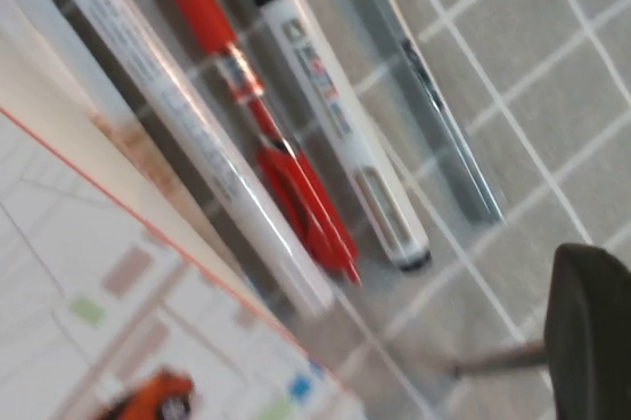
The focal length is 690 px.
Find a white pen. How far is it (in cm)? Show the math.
Position in the image: (183, 125)
Endpoints: (172, 134), (208, 108)
Apparent size = √((208 − 172)² + (134 − 108)²) = 44 px
Actual size ≈ 1.4 cm
Depth = focal length × actual size / apparent size = 690 × 1.4 / 44 = 22.0 cm
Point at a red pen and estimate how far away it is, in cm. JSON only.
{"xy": [298, 190], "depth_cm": 24.0}
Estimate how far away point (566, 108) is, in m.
0.278
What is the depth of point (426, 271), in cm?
26.6
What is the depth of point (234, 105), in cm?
23.8
